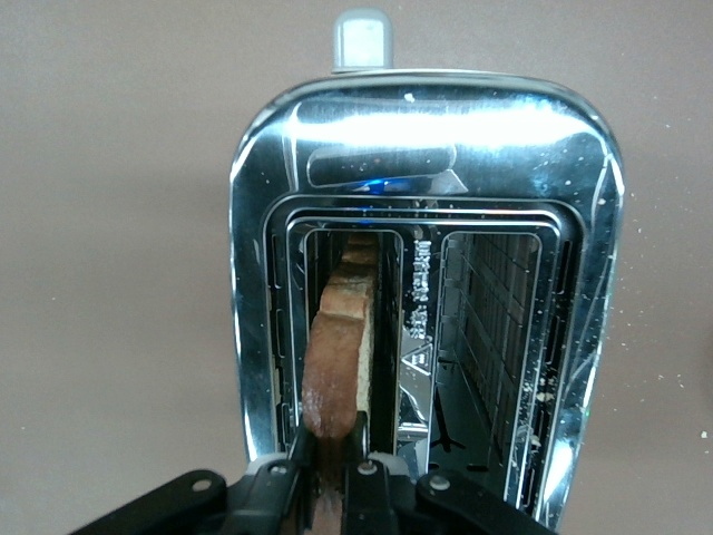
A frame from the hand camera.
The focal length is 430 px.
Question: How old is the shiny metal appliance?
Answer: The photo can't show how old it is.

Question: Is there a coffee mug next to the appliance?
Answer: No, there is no mug in view.

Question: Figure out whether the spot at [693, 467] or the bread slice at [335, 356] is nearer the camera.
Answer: The bread slice at [335, 356]

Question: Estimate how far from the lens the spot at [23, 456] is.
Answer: Around 42.7 cm

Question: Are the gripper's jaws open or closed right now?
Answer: Closed around the bread

